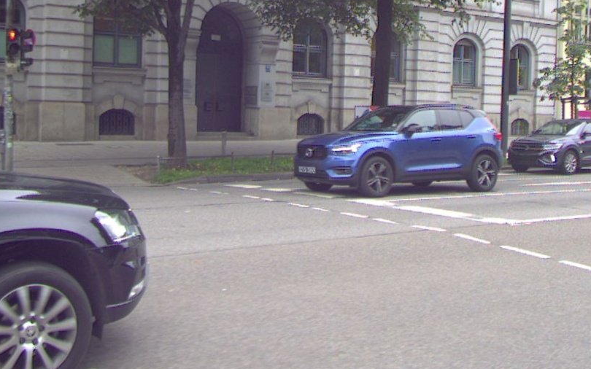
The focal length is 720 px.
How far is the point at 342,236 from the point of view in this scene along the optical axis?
26.0 feet

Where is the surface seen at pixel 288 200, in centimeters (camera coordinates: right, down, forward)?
(-12, 22, 1142)

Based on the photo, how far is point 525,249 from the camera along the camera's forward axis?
24.9 feet

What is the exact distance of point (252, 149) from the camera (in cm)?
2272

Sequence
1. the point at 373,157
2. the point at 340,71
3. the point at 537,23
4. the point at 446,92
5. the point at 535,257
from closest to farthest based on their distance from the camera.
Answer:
1. the point at 535,257
2. the point at 373,157
3. the point at 340,71
4. the point at 446,92
5. the point at 537,23

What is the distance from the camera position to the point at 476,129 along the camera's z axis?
1398 centimetres

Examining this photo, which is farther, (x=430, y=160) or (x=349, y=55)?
(x=349, y=55)

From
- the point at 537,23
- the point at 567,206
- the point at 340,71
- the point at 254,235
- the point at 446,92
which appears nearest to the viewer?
the point at 254,235

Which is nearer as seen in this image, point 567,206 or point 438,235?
point 438,235

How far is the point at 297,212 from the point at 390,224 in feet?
4.95

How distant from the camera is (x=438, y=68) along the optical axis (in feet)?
113

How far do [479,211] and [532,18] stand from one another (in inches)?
1205

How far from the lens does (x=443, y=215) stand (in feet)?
32.1

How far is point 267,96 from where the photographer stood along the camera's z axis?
1125 inches

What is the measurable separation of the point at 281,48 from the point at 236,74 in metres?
2.10

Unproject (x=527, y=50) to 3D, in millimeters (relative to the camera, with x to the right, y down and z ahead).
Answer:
(12188, -6824, 38349)

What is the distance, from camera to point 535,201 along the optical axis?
11609mm

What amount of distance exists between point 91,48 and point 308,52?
1273 cm

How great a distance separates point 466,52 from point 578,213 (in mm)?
27525

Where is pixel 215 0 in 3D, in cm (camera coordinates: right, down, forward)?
(-311, -688, 2733)

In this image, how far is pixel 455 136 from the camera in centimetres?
1365

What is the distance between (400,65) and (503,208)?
76.5 ft
